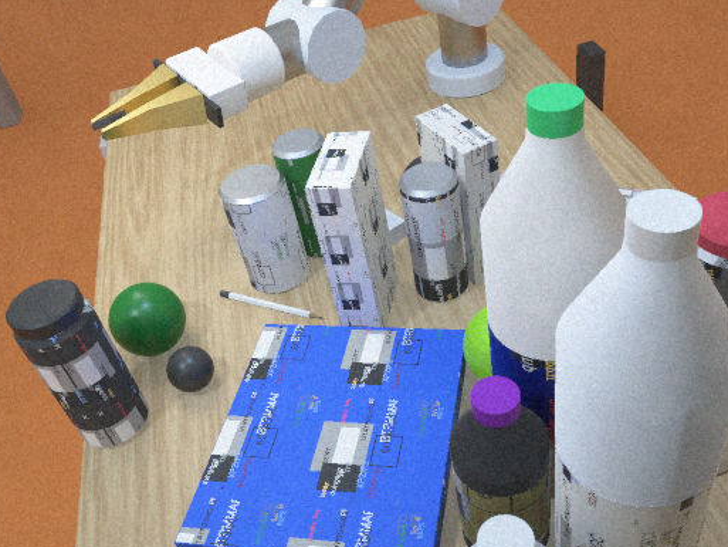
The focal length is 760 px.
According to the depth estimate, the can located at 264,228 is 74 cm from the camera.
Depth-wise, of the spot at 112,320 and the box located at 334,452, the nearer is the box located at 334,452.
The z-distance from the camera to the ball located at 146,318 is 71 cm.
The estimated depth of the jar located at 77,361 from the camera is 61 cm.
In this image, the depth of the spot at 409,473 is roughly 57 cm.
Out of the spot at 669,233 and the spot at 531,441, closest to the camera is the spot at 669,233.
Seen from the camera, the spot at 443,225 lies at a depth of 68 cm.
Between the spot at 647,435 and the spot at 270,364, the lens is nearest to the spot at 647,435.
